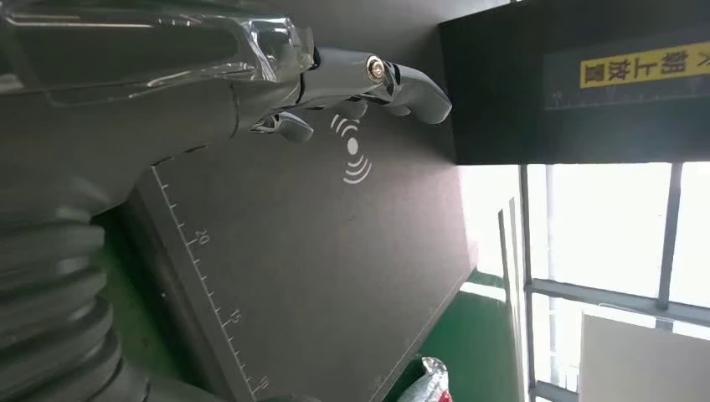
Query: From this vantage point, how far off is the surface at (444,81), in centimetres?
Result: Approximately 35.4 centimetres
